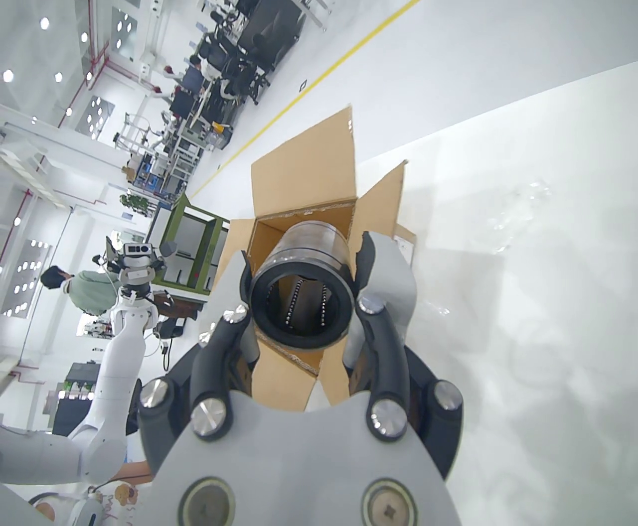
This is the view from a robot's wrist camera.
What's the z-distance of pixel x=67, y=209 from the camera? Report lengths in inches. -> 191.5 inches
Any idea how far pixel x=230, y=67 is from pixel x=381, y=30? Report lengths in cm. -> 250.6 centimeters
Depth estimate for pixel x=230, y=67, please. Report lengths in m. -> 3.235 meters
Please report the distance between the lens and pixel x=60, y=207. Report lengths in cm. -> 483.1 centimeters
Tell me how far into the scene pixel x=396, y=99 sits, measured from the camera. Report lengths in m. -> 1.361 meters
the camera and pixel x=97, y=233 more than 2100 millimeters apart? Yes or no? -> yes
